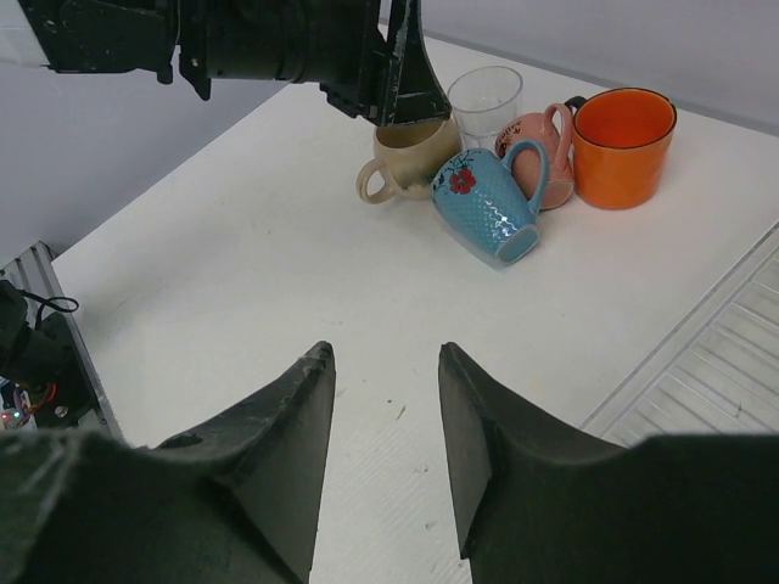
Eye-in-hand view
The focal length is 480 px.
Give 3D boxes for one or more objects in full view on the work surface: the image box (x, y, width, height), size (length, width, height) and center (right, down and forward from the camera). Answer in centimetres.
1. blue mug: [432, 140, 117, 124], [12.0, 9.6, 8.3], [11.5, -8.3, 47.6] cm
2. orange mug: [566, 88, 112, 121], [8.8, 8.7, 8.5], [23.0, -13.9, 47.2] cm

